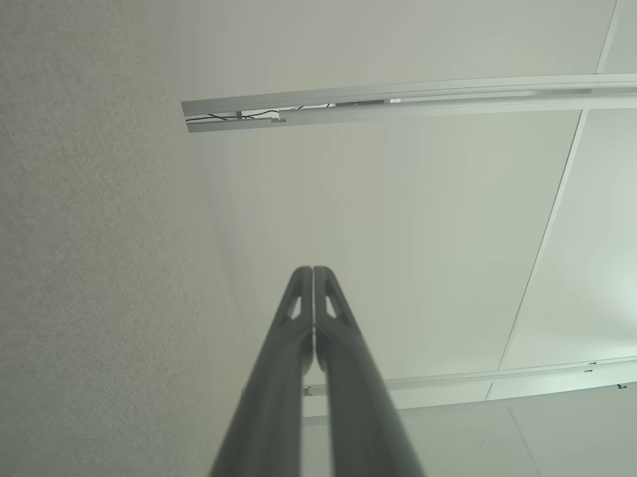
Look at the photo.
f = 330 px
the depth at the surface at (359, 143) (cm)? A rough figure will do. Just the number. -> 63
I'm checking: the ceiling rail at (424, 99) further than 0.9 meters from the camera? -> no
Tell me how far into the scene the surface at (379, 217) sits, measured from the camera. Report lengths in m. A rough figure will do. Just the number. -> 0.70
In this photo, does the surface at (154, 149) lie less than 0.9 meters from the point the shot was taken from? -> yes
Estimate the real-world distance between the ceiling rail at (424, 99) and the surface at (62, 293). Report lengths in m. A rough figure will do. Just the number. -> 0.63
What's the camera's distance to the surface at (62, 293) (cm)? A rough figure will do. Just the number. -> 21
